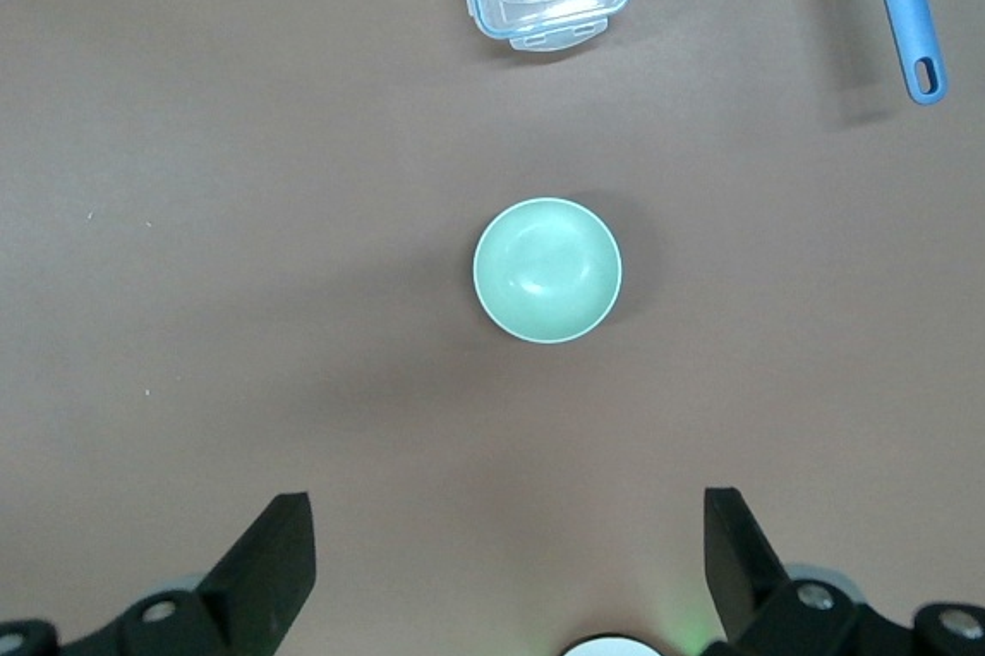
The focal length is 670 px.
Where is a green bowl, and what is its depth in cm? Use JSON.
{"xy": [546, 261], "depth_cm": 64.0}
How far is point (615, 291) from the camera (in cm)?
61.8
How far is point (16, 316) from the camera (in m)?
0.677
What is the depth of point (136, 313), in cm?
67.2
